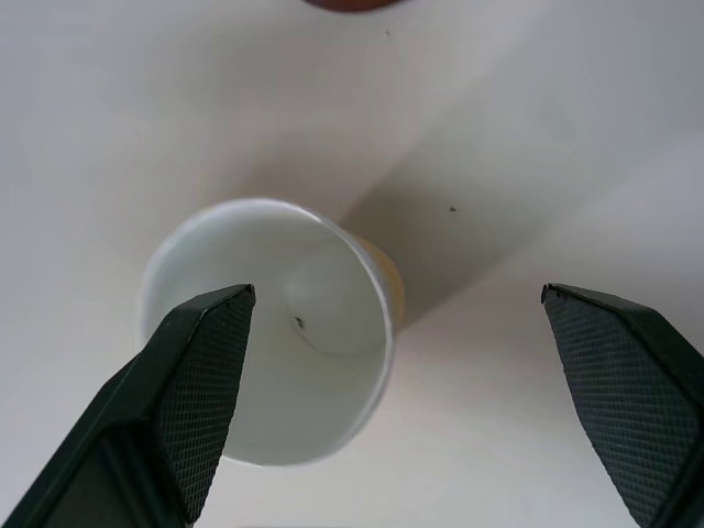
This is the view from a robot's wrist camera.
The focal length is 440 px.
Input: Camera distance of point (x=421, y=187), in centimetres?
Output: approx. 19.1 centimetres
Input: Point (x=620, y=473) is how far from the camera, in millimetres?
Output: approx. 74 millimetres
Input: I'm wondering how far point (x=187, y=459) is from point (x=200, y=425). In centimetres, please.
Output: approx. 0.6 centimetres
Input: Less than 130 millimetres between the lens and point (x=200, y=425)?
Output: yes
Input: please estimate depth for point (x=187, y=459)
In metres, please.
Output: approx. 0.066 metres
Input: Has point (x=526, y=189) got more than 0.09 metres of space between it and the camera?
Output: yes
